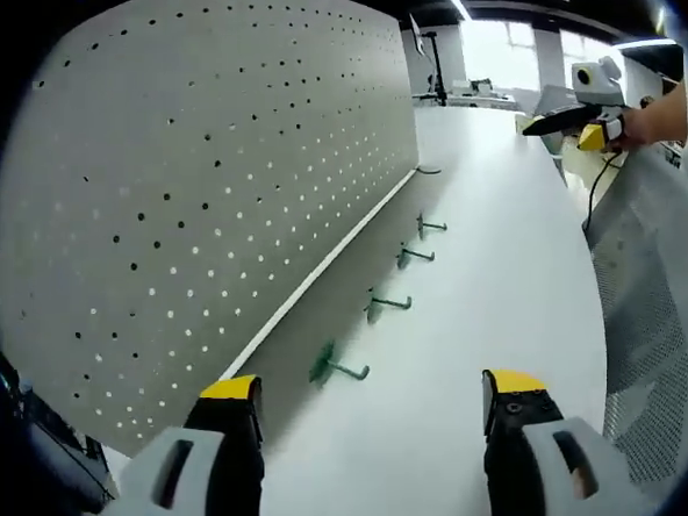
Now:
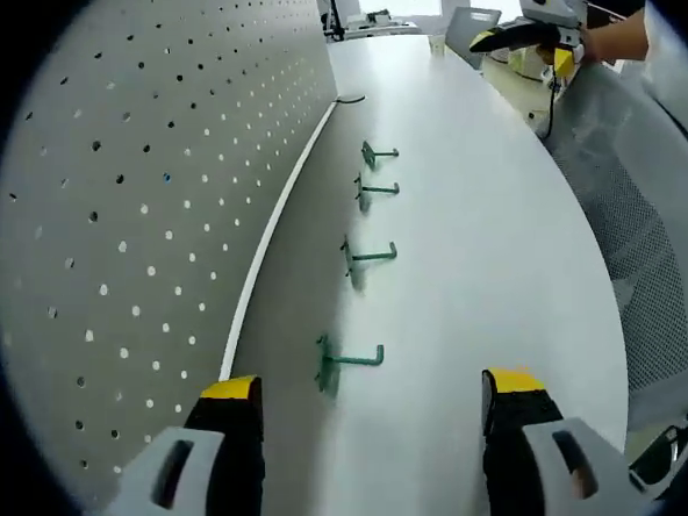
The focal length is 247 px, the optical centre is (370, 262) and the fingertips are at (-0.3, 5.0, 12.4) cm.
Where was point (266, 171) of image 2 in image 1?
[325, 227]
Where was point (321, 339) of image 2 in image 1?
[326, 347]
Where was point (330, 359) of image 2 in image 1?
[327, 362]
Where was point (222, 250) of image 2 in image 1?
[268, 278]
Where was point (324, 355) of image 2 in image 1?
[324, 358]
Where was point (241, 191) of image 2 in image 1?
[297, 238]
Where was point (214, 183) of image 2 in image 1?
[275, 227]
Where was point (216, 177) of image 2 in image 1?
[278, 222]
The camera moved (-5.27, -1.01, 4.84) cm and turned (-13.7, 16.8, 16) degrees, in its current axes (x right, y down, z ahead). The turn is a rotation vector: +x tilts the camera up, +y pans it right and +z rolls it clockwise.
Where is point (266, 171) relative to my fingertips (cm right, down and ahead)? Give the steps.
Match in image 1: (325, 227)
Lens distortion: too large to triangulate
Depth by eye ≈ 22.5 cm
Right of the camera ≈ -10.7 cm
Down from the camera ≈ -9.4 cm
From the fingertips = (right, down, depth) - fingertips = (-10.7, -9.4, 22.5) - (-0.3, 5.0, 12.4) = (-10.4, -14.4, 10.1) cm
Would closing now pinch that exact spot? no
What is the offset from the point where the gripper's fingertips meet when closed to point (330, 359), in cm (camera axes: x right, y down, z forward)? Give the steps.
Match in image 1: (327, 362)
Lens distortion: small
With the camera's turn undone = (327, 362) rotated by (13.7, -16.8, -16) degrees = (276, 322)
Parallax in x = 276 - 330 = -54 px
Pixels from centre = 276 - 370 = -94 px
Depth = (focal length · move right - pixels from centre · move ahead) / parallax = (247 · (-5.27) - (-94) · 4.84) / (-54) = (-1301.69 - (-454.96)) / (-54) = -846.73 / (-54) = 15.7 cm
Right of the camera ≈ -2.8 cm
Down from the camera ≈ 6.5 cm
From the fingertips = (right, down, depth) - fingertips = (-2.8, 6.5, 15.7) - (-0.3, 5.0, 12.4) = (-2.5, 1.5, 3.3) cm
Would closing now pinch that exact spot? no
